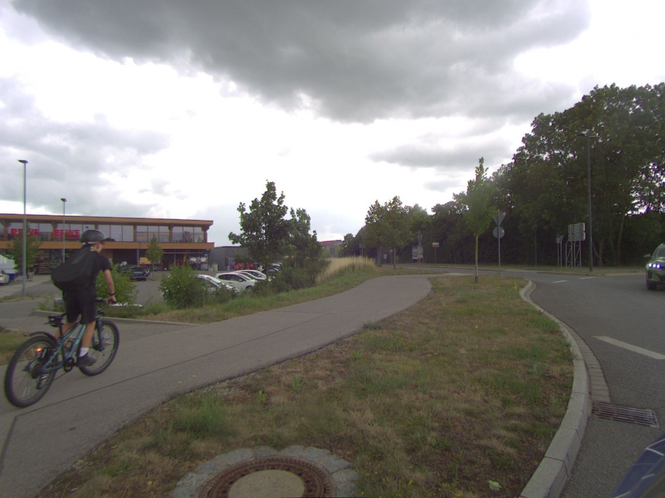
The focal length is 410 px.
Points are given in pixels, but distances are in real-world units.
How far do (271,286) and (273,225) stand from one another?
12.6 feet

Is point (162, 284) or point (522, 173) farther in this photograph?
point (522, 173)

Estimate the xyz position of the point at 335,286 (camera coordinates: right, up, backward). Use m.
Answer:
(0.09, -1.42, -16.19)

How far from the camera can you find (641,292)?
12680 mm

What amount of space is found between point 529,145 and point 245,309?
140ft

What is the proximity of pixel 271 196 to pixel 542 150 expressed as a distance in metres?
33.0

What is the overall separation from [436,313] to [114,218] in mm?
64645

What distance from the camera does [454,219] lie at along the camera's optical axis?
212 feet

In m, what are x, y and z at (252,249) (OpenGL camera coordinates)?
(-4.00, -0.01, -20.62)

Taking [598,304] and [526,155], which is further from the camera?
[526,155]

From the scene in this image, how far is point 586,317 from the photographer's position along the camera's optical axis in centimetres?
881

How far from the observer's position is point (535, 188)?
42.6 metres

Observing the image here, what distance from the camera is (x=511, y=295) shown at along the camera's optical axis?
11498 mm

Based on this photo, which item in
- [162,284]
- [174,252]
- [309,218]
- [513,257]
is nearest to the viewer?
[162,284]

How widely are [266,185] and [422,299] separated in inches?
480

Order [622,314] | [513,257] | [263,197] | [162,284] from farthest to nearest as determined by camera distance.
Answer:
[513,257] → [263,197] → [162,284] → [622,314]

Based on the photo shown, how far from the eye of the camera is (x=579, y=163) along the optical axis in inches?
1627

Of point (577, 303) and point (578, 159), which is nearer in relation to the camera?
point (577, 303)

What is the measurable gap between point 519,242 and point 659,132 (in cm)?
1742

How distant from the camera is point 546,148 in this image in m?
41.6

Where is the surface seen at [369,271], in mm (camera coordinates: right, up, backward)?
(2424, -1417, -27159)

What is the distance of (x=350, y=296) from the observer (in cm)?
1257

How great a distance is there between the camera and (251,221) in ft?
64.4
